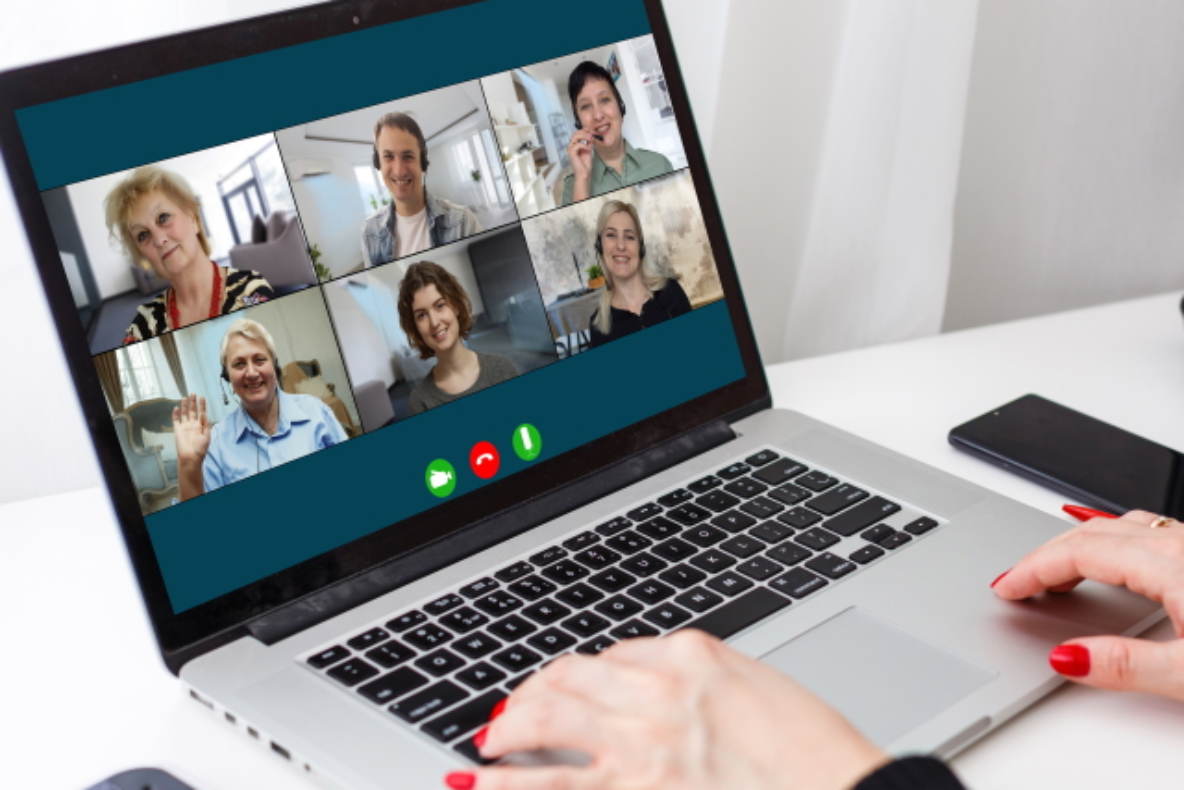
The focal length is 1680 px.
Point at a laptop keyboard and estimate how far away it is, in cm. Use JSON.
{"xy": [620, 589], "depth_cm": 67.8}
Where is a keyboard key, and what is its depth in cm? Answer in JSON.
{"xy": [740, 613], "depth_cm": 66.0}
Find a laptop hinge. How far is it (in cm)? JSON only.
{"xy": [483, 535], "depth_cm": 72.4}
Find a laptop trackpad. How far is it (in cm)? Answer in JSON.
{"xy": [877, 672], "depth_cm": 62.9}
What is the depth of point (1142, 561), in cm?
64.5
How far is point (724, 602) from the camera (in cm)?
66.8
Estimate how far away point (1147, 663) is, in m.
0.612
